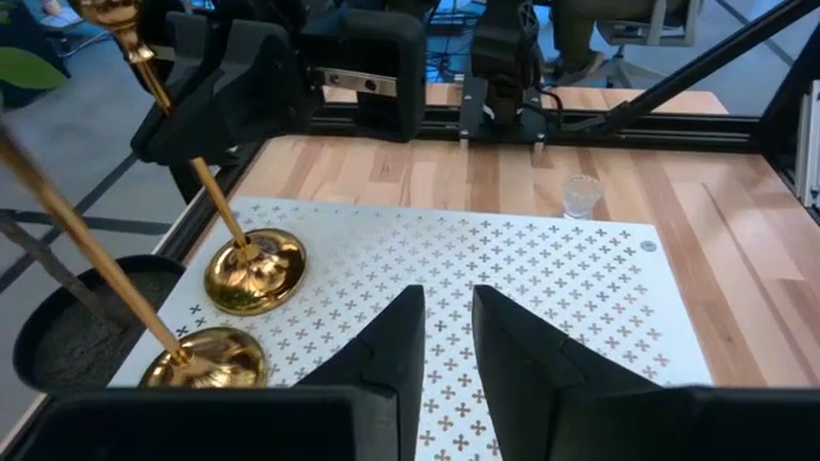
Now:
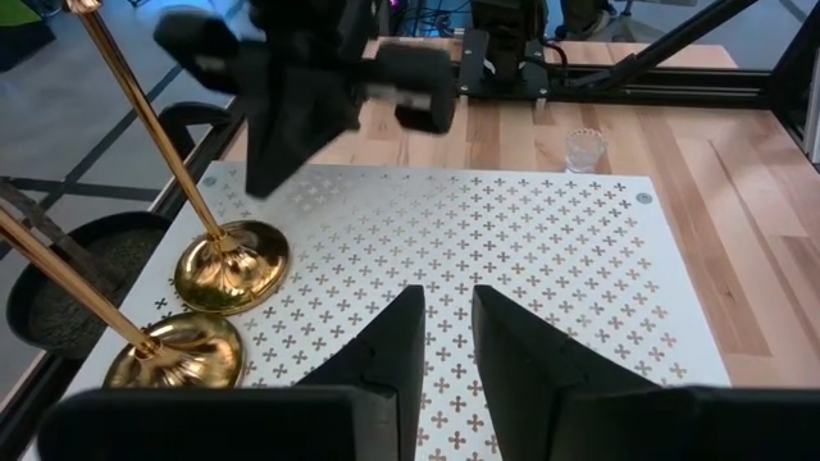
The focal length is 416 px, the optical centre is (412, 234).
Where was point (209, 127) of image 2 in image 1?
[217, 168]
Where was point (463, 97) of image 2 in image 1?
[463, 141]
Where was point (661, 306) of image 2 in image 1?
[663, 354]
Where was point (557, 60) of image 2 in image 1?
[554, 106]
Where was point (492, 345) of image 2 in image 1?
on the gripper
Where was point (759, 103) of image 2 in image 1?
[750, 147]
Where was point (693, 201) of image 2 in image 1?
[690, 244]
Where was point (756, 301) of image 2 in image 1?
[757, 346]
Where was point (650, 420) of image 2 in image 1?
on the gripper
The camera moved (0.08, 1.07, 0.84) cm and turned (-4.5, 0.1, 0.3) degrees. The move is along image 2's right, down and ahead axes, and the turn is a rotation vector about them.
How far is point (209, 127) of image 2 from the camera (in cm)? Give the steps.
In image 1: (217, 168)
Lens distortion: small
With the camera's turn undone = (217, 168) rotated by (4.5, -0.1, -0.3) degrees = (213, 135)
Disparity in y = 135 - 127 = 8 px, too small to triangulate
Estimated depth ≈ 59.4 cm
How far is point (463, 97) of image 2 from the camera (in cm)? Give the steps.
In image 1: (463, 141)
Lens distortion: small
With the camera's turn undone = (463, 141) rotated by (4.5, -0.1, -0.3) degrees = (463, 106)
Disparity in y = 106 - 97 = 9 px, too small to triangulate
Estimated depth ≈ 63.2 cm
